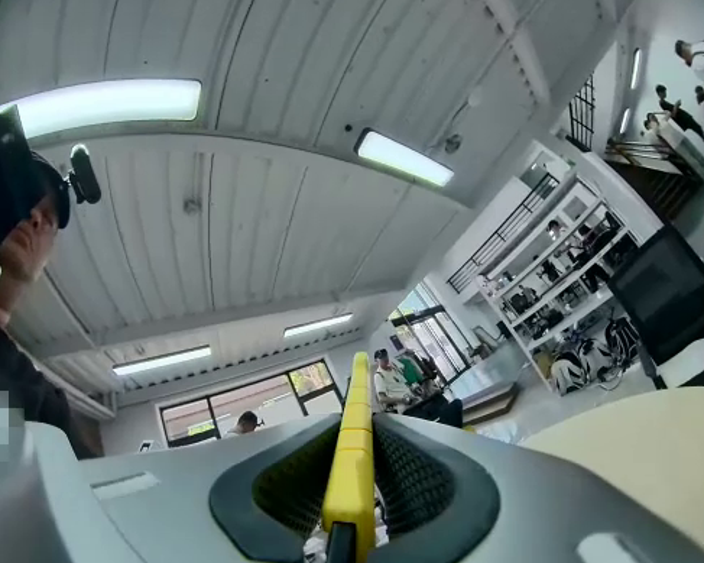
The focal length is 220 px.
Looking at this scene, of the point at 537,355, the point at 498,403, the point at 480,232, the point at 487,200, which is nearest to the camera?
the point at 537,355

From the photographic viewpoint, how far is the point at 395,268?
3828 millimetres

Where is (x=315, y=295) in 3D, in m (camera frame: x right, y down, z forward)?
(-0.543, 0.212, 3.234)

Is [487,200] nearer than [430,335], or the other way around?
[487,200]

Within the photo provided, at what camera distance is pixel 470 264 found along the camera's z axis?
8.520 m

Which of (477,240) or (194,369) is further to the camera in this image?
(477,240)

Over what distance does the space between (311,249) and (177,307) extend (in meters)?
1.643

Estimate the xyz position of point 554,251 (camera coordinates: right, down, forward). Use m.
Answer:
(2.364, -0.425, 2.007)

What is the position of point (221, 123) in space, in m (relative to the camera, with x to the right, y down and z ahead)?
(-0.824, -1.027, 1.142)

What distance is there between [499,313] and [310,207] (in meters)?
2.607

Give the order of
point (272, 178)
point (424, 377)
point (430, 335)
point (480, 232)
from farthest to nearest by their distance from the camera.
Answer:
point (480, 232), point (430, 335), point (424, 377), point (272, 178)

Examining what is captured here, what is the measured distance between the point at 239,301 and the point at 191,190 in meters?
1.492

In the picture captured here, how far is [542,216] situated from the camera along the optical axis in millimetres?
2280

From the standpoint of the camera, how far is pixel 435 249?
3773mm

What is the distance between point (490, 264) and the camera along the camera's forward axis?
270.3 cm

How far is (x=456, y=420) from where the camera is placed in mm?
1221

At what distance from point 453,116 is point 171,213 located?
105.58 inches

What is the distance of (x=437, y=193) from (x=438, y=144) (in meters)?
0.573

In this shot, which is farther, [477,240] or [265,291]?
[477,240]

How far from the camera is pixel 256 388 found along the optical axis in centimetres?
388.0

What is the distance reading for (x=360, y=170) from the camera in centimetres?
173.3

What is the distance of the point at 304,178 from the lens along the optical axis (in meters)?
1.767

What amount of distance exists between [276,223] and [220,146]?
35.88 inches
